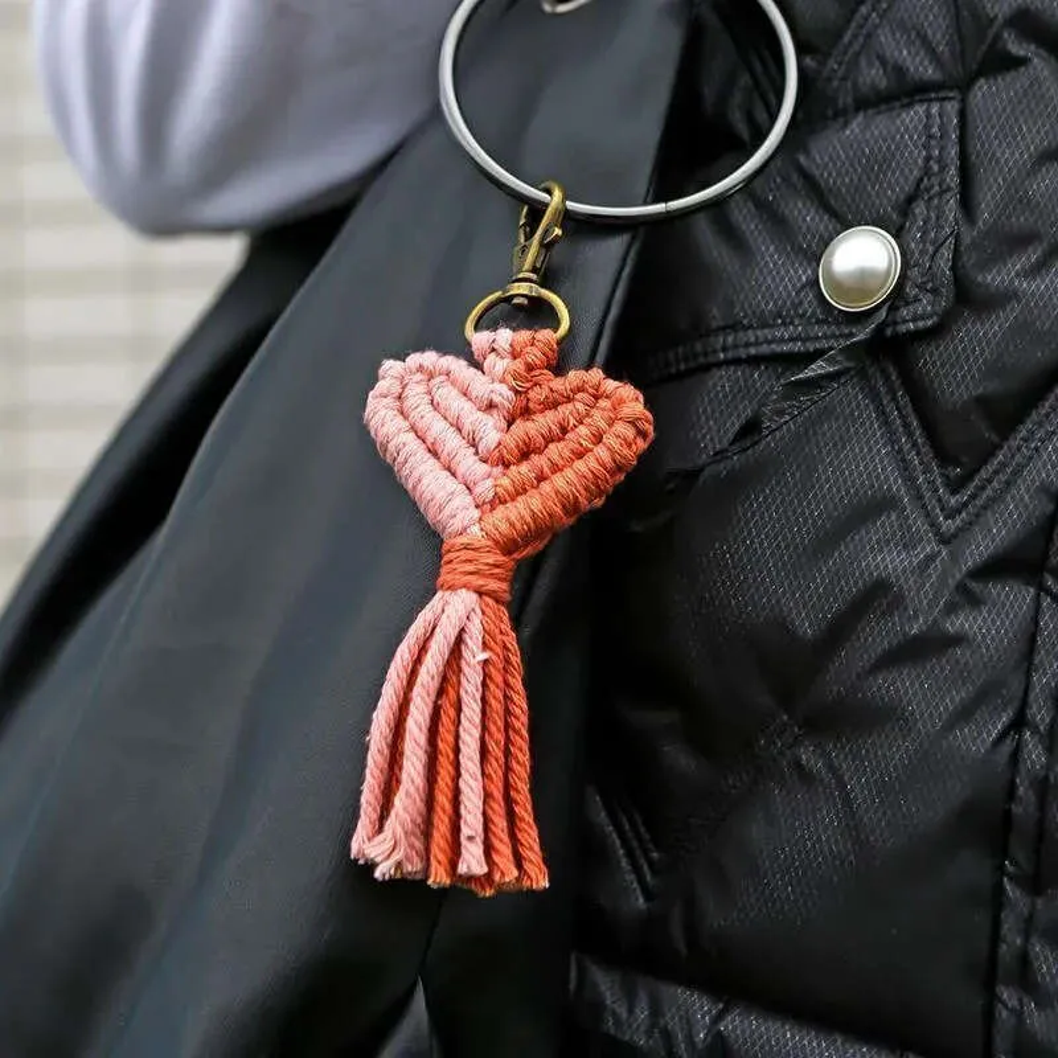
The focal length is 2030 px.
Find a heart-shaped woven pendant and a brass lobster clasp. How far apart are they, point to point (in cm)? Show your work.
Heart-shaped woven pendant: at (484, 523), depth ≈ 37.3 cm
Brass lobster clasp: at (530, 265), depth ≈ 39.6 cm
Difference across the image ≈ 5.1 cm
Depth difference = 39.6 - 37.3 = 2.3 cm
Distance = √(difference across the image² + depth difference²) = √(5.1² + 2.3²) = 5.6 cm
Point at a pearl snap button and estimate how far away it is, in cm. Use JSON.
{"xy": [860, 269], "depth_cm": 39.2}
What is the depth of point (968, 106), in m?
0.397
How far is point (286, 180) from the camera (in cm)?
45.2
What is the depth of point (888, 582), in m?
0.385
